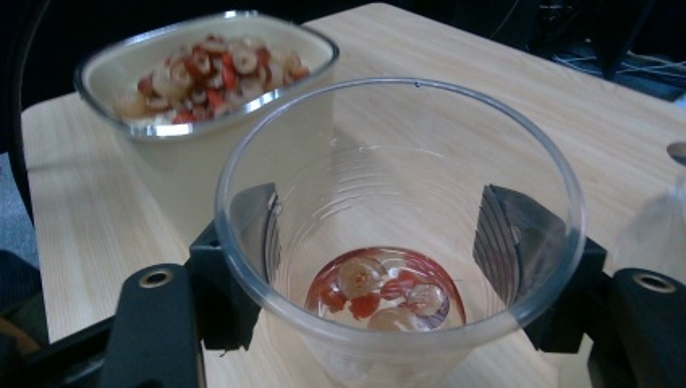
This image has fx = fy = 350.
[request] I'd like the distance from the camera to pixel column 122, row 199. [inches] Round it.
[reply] Around 12 inches.
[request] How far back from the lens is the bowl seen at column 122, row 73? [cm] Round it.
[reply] 24 centimeters from the camera.
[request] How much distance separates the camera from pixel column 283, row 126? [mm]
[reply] It's about 98 millimeters away.
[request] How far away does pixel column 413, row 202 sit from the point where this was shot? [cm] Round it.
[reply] Close to 15 centimeters.
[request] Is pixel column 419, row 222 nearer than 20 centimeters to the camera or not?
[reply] yes
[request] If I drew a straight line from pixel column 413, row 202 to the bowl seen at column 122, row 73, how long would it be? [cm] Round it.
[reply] 22 centimeters
